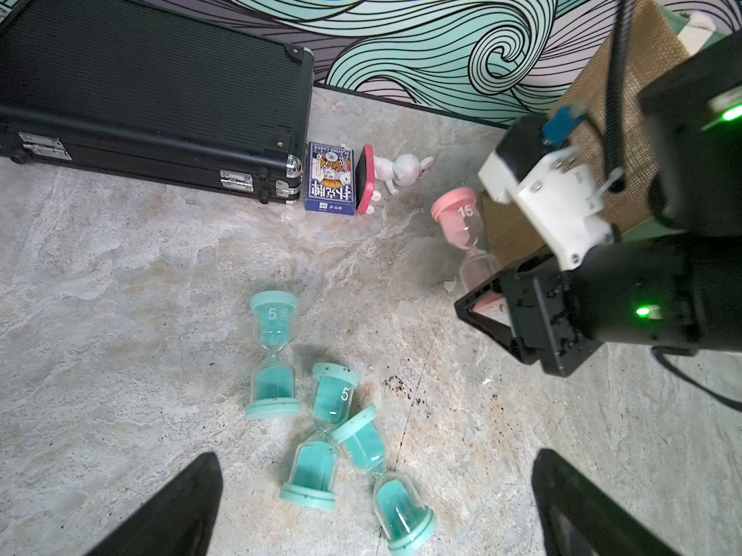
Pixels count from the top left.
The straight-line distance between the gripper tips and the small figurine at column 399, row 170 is 35.4 centimeters.
